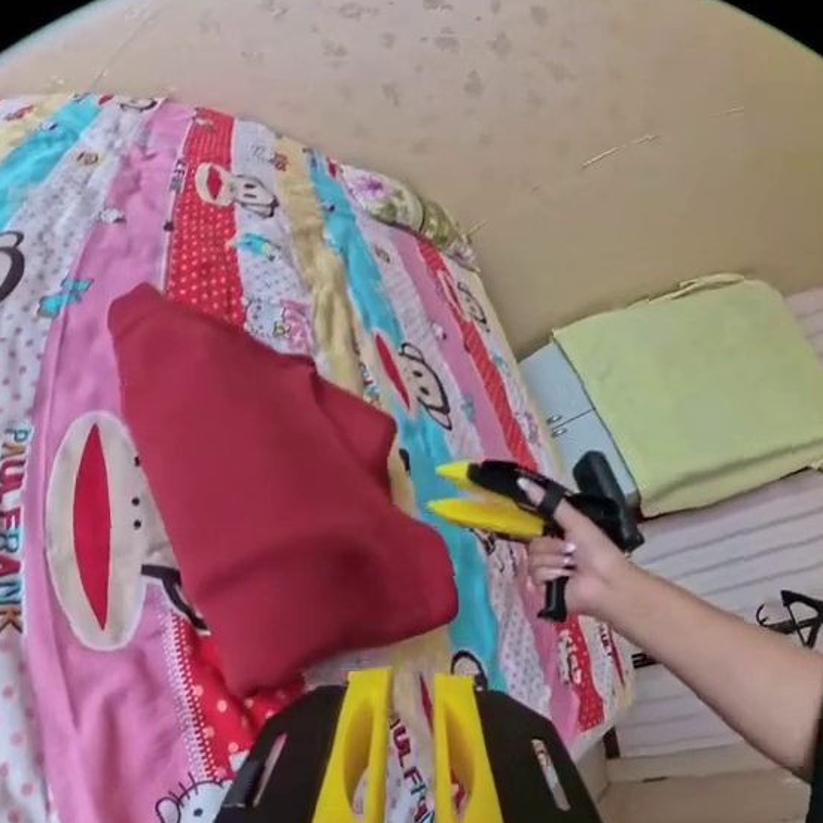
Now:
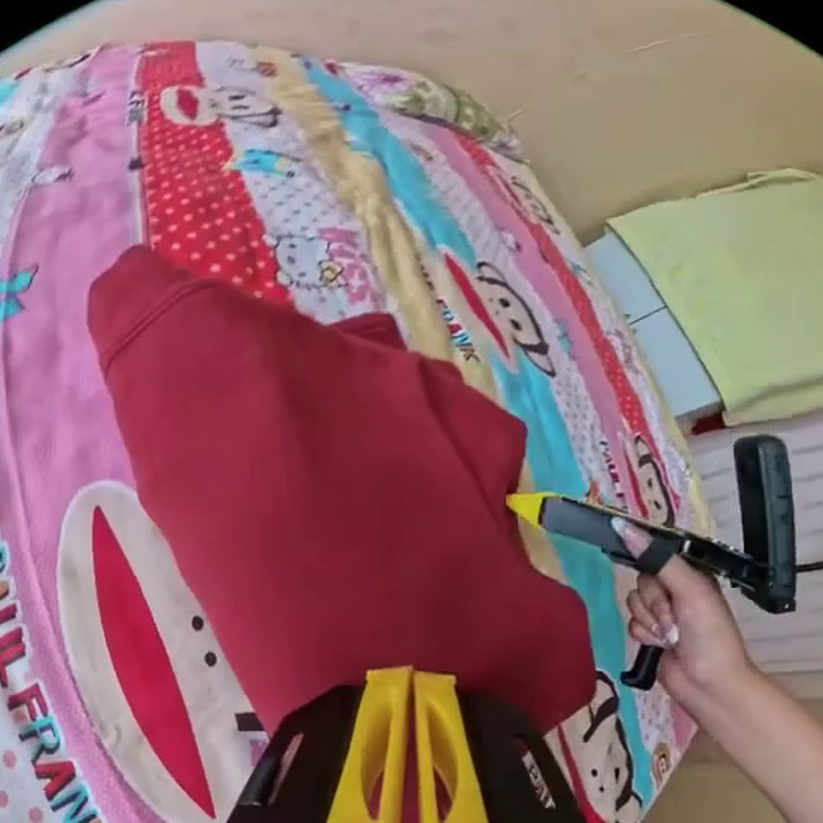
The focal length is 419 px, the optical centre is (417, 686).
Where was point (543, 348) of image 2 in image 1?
[445, 410]
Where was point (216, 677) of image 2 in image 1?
[137, 538]
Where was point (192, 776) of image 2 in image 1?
[98, 595]
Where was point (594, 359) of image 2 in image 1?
[495, 427]
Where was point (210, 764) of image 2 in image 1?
[113, 592]
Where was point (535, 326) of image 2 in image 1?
[441, 394]
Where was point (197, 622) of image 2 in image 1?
[135, 501]
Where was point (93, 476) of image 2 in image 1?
[98, 407]
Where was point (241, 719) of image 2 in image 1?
[145, 568]
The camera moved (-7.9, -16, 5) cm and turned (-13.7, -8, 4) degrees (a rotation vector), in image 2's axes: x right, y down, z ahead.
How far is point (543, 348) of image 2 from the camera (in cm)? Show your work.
Match in image 1: (445, 410)
Lens distortion: too large to triangulate
Depth by eye ≈ 43.5 cm
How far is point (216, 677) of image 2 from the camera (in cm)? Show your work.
Match in image 1: (137, 538)
Lens distortion: too large to triangulate
Depth by eye ≈ 21.3 cm
